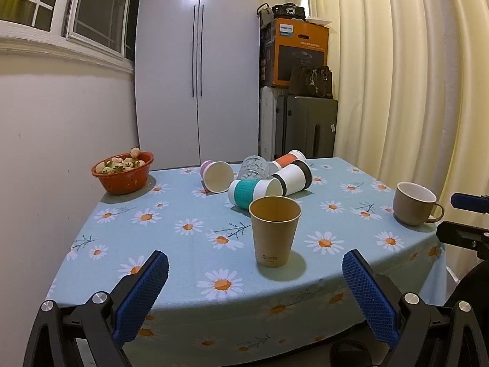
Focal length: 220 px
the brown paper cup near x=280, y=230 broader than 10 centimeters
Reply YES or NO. NO
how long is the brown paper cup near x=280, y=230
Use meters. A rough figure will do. Probably 0.10 meters.
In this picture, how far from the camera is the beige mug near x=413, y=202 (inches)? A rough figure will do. The beige mug near x=413, y=202 sits about 14 inches away.
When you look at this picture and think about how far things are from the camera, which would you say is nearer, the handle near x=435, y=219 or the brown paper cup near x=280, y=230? Looks like the brown paper cup.
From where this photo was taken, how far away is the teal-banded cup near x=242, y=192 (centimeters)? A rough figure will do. That's 42 centimeters.
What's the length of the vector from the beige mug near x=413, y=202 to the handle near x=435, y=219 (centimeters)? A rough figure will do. About 11 centimeters.
